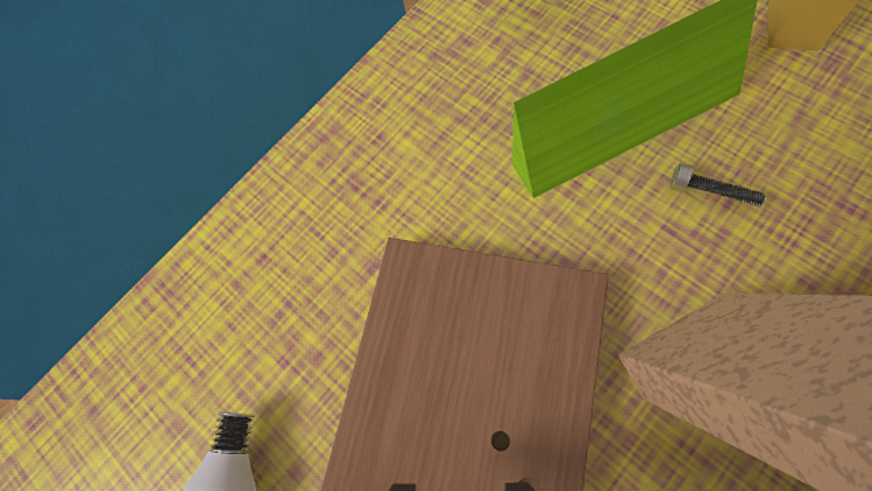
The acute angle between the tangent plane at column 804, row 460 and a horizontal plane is 90 degrees.
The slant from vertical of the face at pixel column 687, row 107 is 22 degrees.
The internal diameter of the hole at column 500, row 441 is 0.7 cm.
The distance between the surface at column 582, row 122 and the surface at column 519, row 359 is 9.7 cm.
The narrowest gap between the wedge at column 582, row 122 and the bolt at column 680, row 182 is 1.9 cm.
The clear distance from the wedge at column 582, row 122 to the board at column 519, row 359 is 3.3 cm.
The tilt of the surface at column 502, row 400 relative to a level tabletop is 0 degrees.
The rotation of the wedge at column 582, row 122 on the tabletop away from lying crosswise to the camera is 26 degrees.
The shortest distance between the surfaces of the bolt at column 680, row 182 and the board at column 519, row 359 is 4.9 cm.
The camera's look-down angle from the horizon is 69 degrees.
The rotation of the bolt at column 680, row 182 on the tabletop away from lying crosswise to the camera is 23 degrees.
